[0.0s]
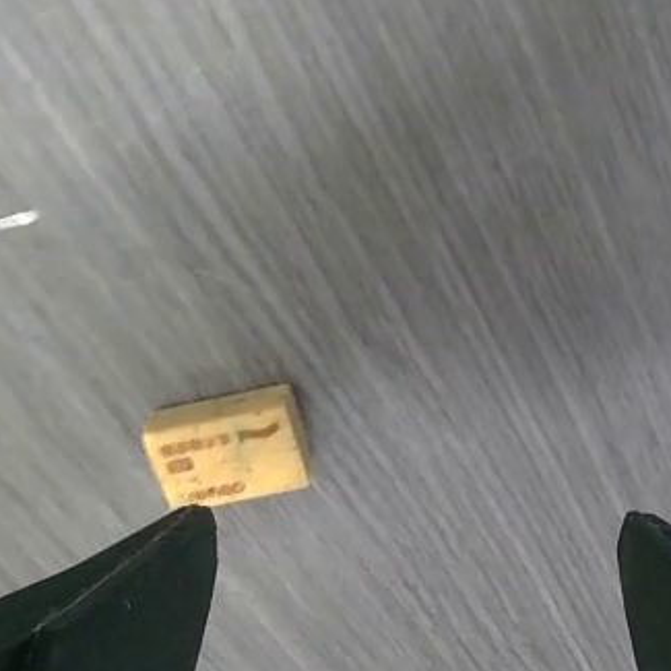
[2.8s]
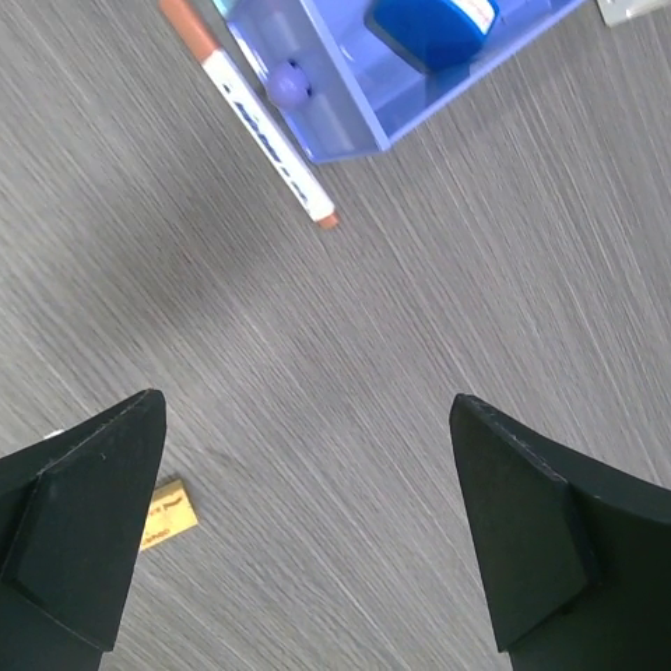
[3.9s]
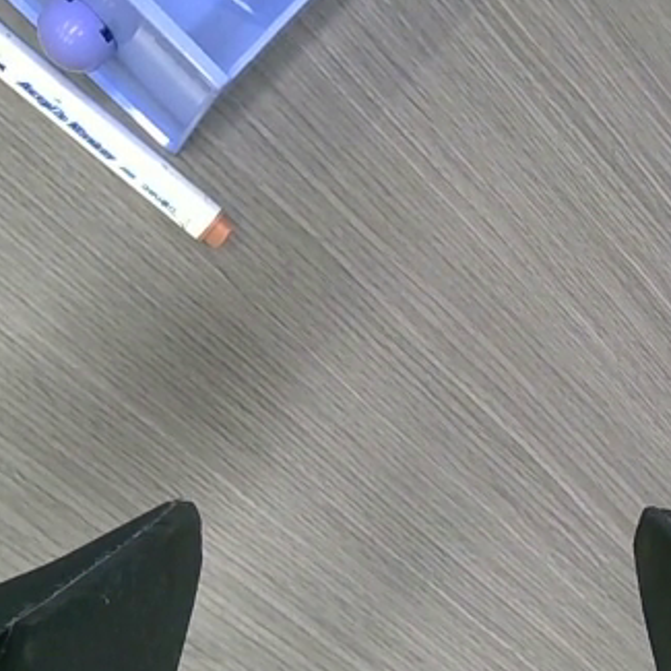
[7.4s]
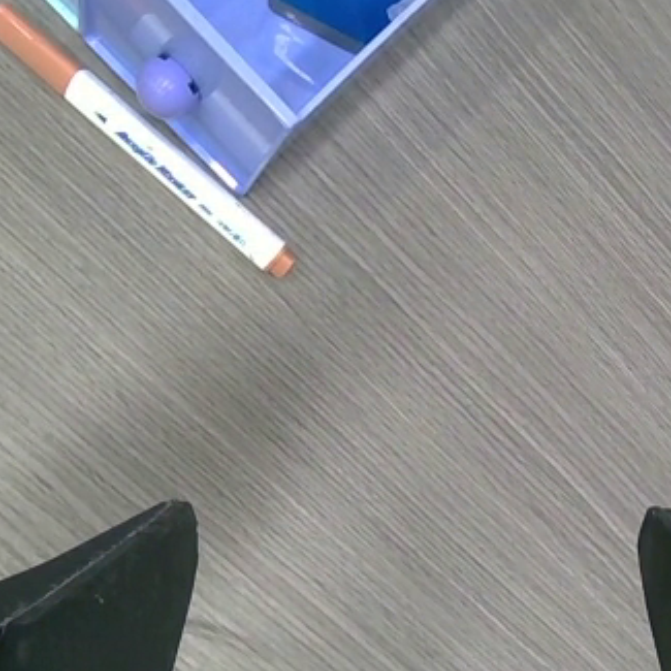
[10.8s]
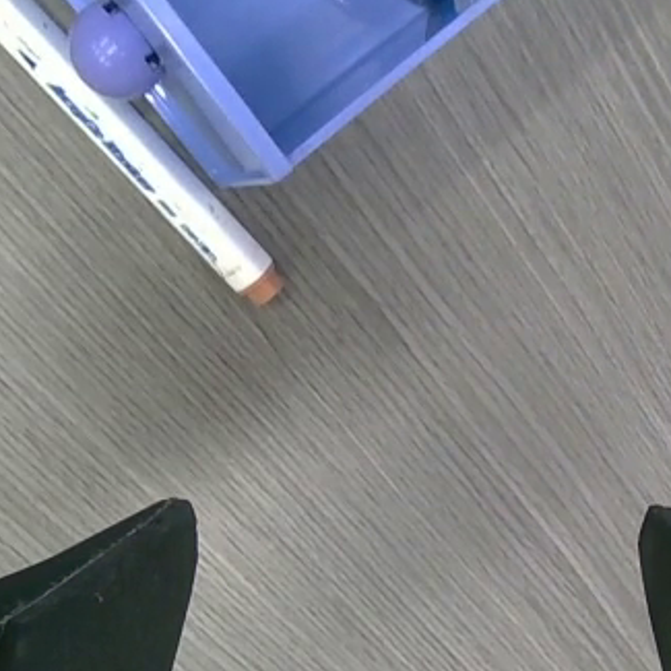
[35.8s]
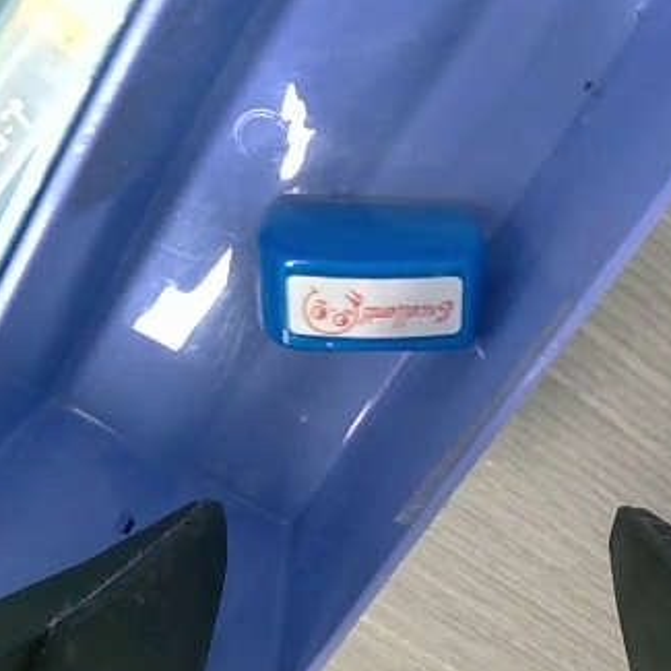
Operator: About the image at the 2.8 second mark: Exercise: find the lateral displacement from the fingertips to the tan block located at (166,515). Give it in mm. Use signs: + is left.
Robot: 70
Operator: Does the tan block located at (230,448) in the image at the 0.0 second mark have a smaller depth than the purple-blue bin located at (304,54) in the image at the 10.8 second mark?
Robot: Yes.
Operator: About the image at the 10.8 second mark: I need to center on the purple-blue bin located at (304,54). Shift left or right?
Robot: left
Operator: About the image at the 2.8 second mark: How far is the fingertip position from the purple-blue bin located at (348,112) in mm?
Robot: 114
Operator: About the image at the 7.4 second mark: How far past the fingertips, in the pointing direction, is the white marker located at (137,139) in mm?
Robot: 165
